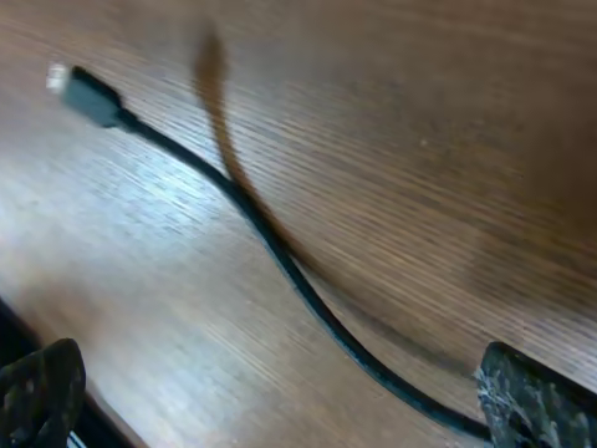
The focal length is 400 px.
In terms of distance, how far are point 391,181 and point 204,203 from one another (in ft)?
0.268

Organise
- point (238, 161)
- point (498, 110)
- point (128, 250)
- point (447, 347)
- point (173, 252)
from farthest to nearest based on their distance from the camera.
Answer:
point (128, 250) → point (173, 252) → point (238, 161) → point (447, 347) → point (498, 110)

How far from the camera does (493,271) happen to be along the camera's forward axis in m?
0.110

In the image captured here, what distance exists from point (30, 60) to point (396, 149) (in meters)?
0.214

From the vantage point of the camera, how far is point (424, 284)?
0.122 meters

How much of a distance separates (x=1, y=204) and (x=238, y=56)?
0.264 m

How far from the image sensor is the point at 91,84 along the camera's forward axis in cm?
14.4

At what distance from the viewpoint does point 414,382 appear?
0.133 meters

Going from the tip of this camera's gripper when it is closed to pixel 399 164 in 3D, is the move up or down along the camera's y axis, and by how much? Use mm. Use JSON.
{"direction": "up", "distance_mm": 51}

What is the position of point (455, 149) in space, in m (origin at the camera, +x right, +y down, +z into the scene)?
(0.041, -0.019, 0.107)

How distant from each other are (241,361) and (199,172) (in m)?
0.087

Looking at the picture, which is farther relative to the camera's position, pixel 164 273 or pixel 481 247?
pixel 164 273

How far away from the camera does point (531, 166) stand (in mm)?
98

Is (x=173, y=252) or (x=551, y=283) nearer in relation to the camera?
(x=551, y=283)

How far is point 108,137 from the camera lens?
19.2 centimetres

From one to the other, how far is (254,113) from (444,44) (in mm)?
65

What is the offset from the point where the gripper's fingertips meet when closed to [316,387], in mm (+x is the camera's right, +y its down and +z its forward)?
(11, 30, 64)

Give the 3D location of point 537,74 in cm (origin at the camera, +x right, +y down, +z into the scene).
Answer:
(5.4, -3.4, 9.2)

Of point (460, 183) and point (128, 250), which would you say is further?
point (128, 250)

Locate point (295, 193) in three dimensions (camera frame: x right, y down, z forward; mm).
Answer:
(-1, -10, 139)

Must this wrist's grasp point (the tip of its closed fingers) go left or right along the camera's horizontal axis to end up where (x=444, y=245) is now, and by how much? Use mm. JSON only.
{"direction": "right", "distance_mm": 45}

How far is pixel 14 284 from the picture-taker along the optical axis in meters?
0.330

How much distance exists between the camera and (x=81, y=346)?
11.17 inches

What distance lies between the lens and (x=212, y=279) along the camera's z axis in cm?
17.8

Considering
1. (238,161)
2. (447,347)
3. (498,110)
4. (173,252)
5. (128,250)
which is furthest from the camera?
(128,250)

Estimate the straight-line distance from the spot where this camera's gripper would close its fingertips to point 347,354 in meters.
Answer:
0.056

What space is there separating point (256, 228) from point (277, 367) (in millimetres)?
61
